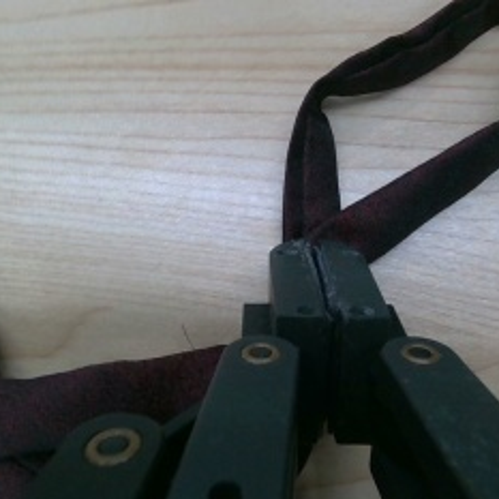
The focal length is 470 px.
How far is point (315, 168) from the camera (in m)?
0.110
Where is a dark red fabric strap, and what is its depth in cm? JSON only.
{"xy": [384, 217], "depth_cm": 9.4}
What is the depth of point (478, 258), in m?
0.113
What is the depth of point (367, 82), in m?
0.116
